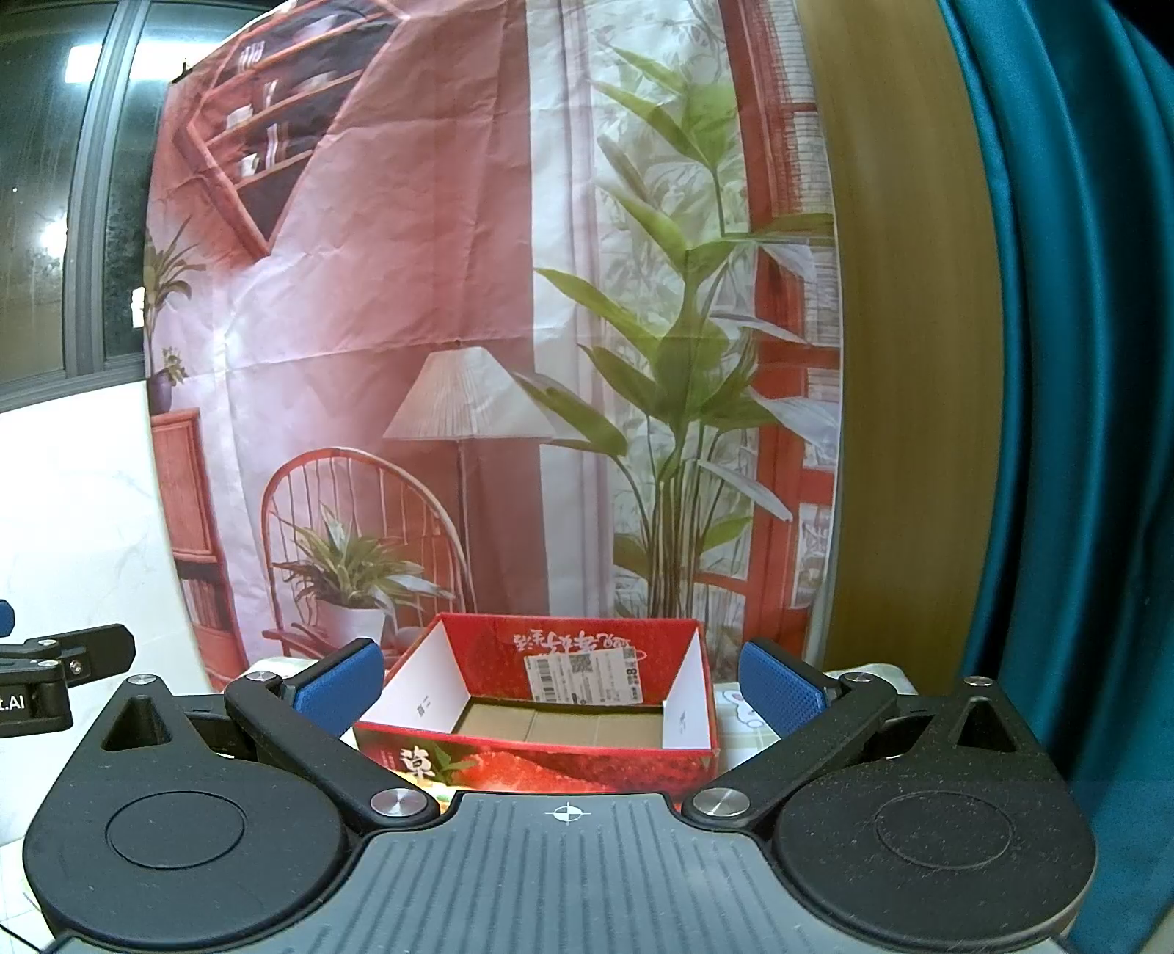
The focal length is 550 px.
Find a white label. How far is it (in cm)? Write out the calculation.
Position in the image: (596, 677)
Opposite edges: (529, 683), (638, 674)
Apparent size = √((638 − 529)² + (683 − 674)²) = 109 px
Actual size ≈ 13.0 cm
Distance from the camera = focal length × actual size / apparent size = 550 × 13.0 / 109 = 65.6 cm
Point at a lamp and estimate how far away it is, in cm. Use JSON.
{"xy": [462, 395], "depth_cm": 70.6}
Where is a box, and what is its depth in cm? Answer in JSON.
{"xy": [491, 704], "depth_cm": 65.1}
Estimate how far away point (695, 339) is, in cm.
64.1
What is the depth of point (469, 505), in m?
0.749
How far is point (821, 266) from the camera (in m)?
0.573
